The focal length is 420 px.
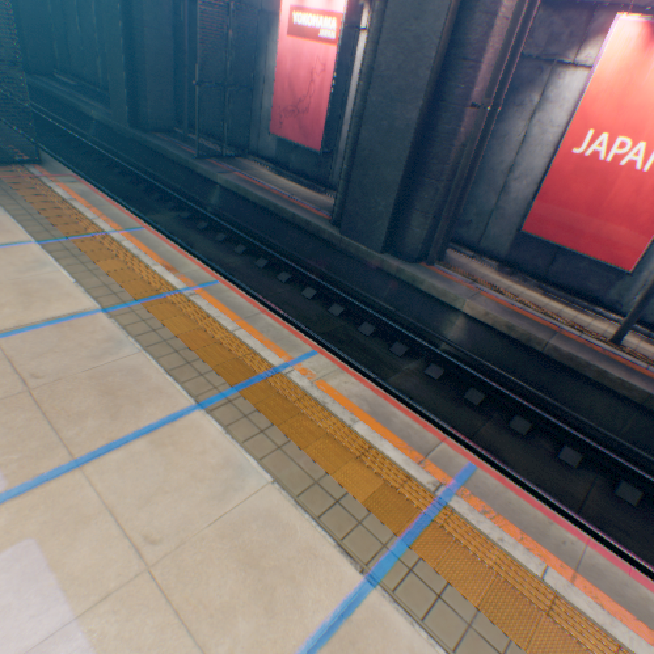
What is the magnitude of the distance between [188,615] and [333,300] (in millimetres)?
8701

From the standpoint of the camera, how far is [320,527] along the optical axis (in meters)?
4.47

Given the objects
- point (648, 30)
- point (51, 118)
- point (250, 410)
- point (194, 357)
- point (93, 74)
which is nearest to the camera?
point (250, 410)

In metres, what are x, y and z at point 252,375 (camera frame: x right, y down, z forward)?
(-1.15, 0.76, 6.36)

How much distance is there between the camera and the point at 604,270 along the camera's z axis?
10538mm

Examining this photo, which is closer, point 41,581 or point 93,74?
point 41,581

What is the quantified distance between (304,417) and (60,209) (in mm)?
8584

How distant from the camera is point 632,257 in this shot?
31.3 feet

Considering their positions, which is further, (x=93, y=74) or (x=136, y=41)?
(x=93, y=74)

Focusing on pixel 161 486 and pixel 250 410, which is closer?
pixel 161 486

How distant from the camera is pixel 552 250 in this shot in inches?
441

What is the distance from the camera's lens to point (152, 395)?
5.60 metres

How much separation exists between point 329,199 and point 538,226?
22.9 ft

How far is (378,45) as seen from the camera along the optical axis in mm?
10345

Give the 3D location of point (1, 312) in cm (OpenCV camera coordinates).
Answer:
(-511, -21, 645)

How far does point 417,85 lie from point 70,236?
828cm

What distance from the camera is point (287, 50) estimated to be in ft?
46.6

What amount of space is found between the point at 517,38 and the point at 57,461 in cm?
1129

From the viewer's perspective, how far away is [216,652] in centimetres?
332

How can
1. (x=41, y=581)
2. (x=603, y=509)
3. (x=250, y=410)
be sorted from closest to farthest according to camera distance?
(x=41, y=581)
(x=250, y=410)
(x=603, y=509)

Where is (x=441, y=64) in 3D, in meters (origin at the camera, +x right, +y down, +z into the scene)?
(2.45, -5.65, 9.49)

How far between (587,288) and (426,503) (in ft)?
28.1

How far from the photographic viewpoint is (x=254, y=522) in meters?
4.34
